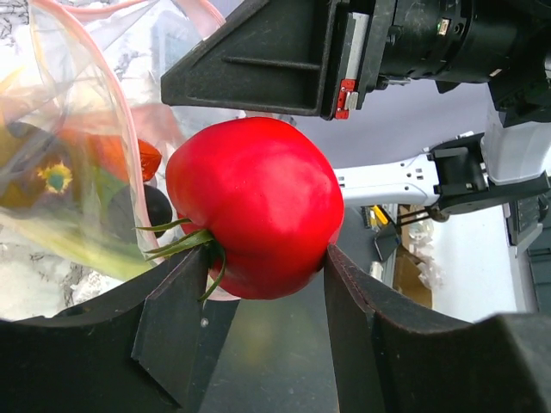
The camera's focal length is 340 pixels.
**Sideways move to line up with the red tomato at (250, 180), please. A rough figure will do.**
Something like 4 millimeters left.

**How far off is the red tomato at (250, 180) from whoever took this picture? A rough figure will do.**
Looks like 124 millimeters.

